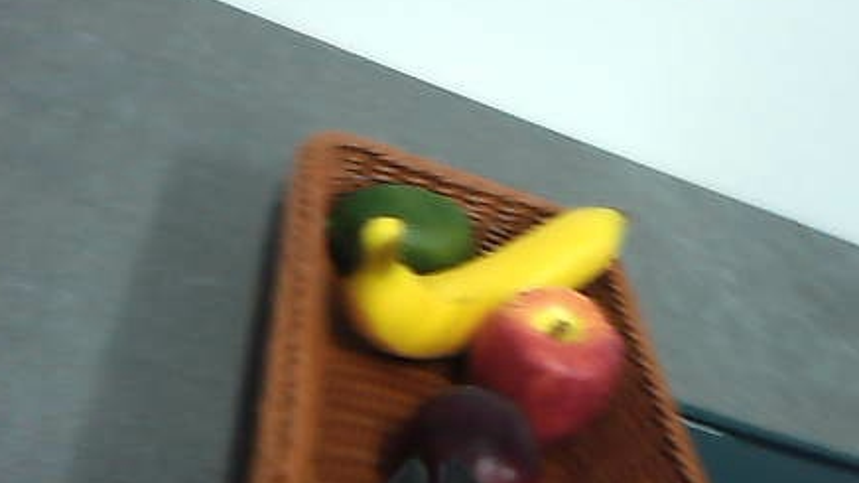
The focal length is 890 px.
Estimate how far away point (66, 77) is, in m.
0.538
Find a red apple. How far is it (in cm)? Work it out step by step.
Pixel: (548, 349)
Endpoints: (497, 309), (605, 405)
Size in pixels = sqrt((605 - 497)^2 + (405 - 309)^2) = 144 px
Actual size: about 6.5 cm
Depth = focal length * actual size / size in pixels = 890 * 6.5 / 144 = 40.2 cm
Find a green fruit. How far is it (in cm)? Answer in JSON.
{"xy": [440, 241], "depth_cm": 46.5}
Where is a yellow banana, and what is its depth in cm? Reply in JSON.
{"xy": [416, 318], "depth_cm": 40.8}
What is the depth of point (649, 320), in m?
0.608
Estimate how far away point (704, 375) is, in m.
0.581
